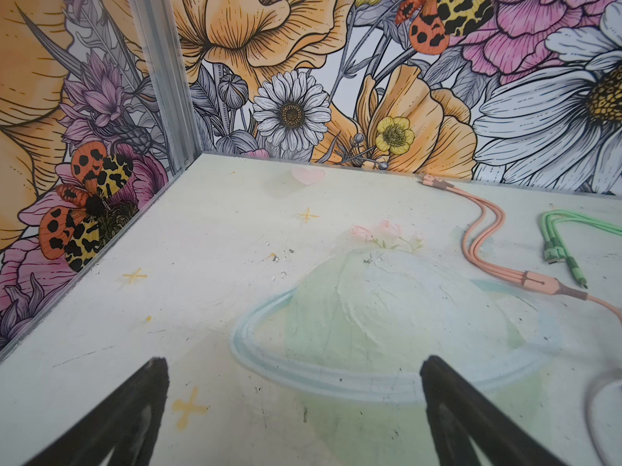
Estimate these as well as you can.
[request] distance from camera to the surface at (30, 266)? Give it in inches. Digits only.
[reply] 9.8
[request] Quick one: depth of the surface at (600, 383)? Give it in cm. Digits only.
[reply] 20.9
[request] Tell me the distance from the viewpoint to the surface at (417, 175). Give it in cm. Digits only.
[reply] 45.5
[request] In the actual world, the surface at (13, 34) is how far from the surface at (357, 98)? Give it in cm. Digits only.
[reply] 38.2
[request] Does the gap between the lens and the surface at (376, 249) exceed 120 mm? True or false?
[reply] true
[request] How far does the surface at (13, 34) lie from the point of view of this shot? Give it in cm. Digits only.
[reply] 20.9
